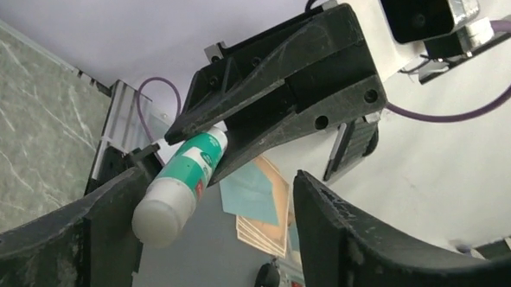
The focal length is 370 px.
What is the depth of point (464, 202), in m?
1.710
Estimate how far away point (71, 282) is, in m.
0.082
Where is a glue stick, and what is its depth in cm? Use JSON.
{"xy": [165, 209], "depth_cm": 12.2}
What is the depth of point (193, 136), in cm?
17.4
